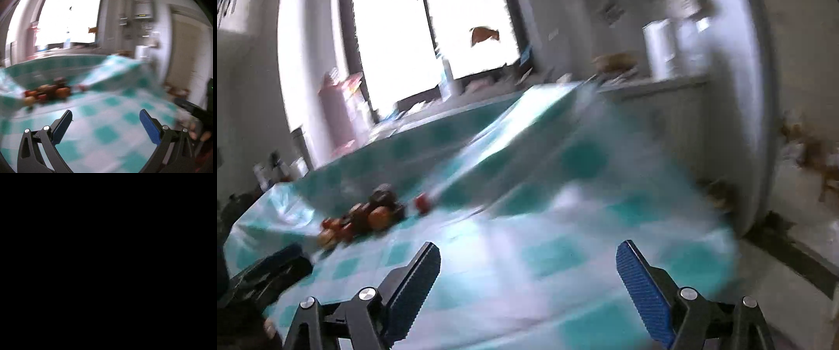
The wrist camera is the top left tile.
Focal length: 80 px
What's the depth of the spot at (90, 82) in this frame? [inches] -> I'd say 16.1 inches.
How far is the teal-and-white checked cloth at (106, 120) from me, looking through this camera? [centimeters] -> Its depth is about 24.2 centimeters.
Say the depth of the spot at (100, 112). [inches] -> Estimated at 10.7 inches.
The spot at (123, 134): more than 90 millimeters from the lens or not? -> Yes
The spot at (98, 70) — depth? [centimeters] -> The depth is 49.1 centimeters.
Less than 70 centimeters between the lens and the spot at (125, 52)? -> No
